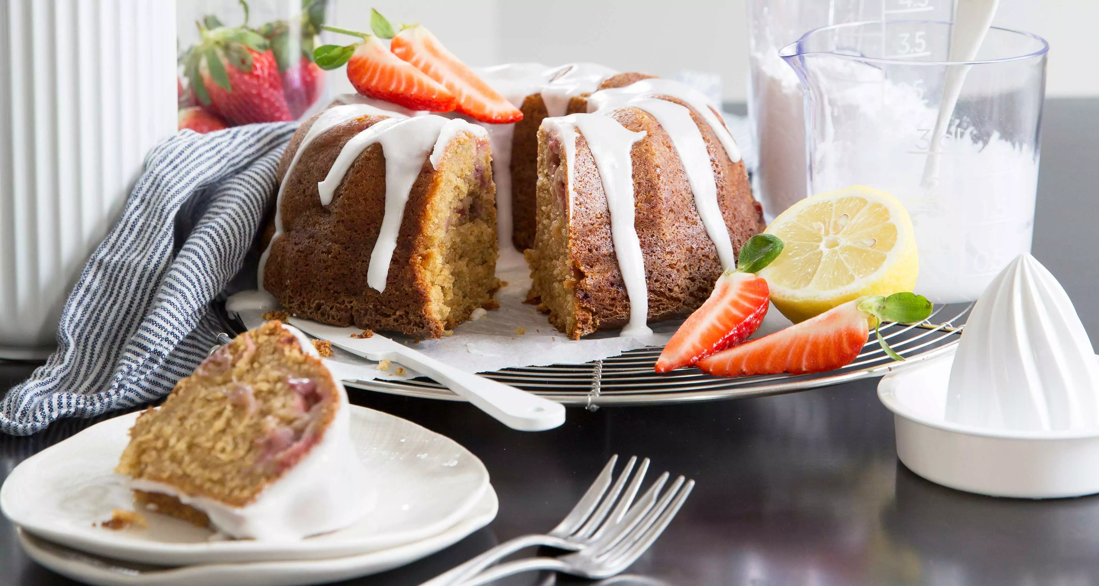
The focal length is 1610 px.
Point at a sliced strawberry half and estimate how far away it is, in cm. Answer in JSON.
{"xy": [819, 339], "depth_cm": 66.6}
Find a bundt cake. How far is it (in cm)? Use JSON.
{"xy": [636, 209], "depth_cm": 77.0}
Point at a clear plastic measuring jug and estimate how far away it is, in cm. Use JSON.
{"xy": [905, 148], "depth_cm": 78.0}
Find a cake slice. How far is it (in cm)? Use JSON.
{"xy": [252, 444], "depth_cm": 54.7}
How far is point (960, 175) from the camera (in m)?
0.768
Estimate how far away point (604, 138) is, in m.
0.766
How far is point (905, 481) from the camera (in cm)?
62.4
